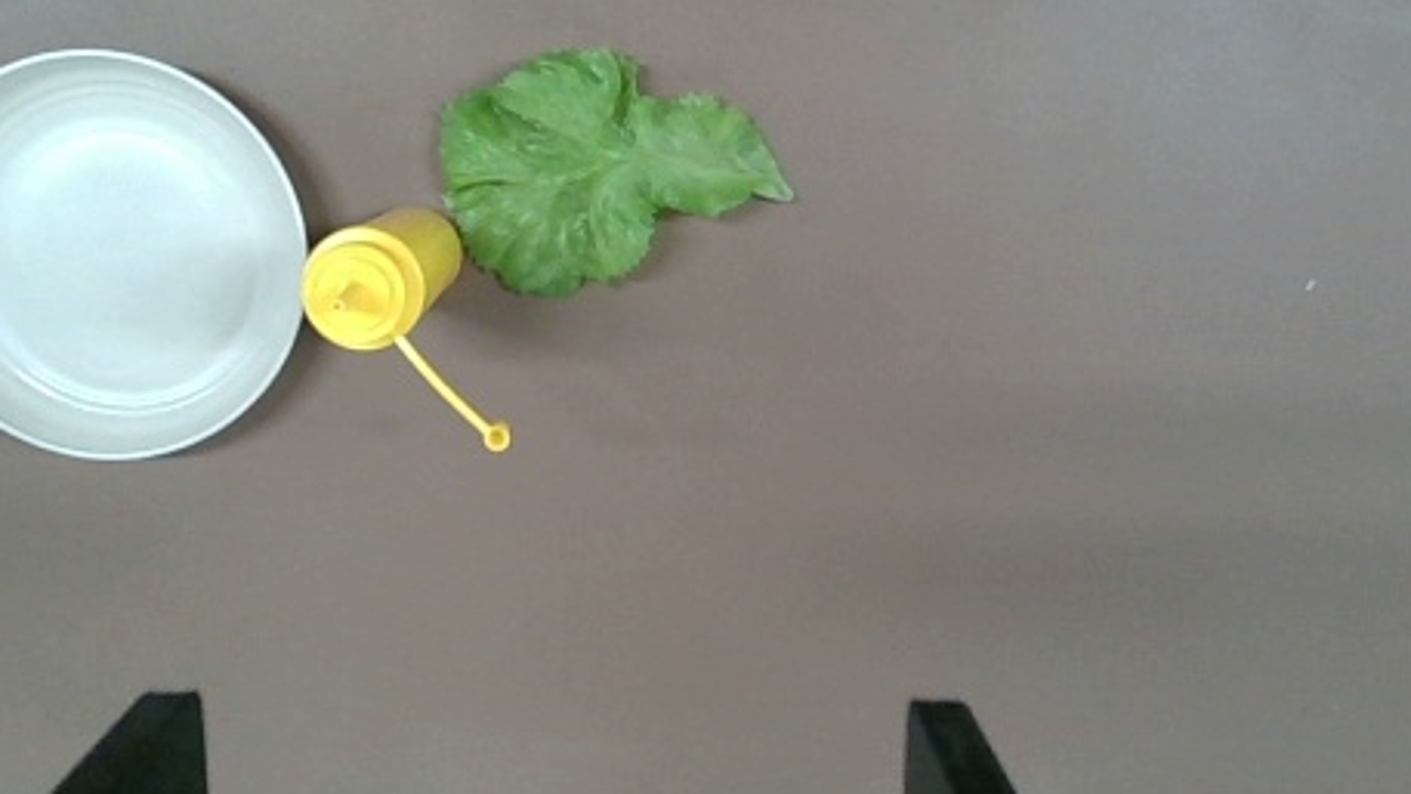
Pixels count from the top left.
<question>Quick one: is the green lettuce leaf under 10cm wide? Return a boolean.</question>
<answer>False</answer>
<question>what is distance of the yellow squeeze bottle to the camera
In centimeters, please. Number only.</question>
<answer>44.9</answer>
<question>How far away does the green lettuce leaf sit from the point where this was shot? In centimeters, please. Number only.</question>
<answer>58.2</answer>
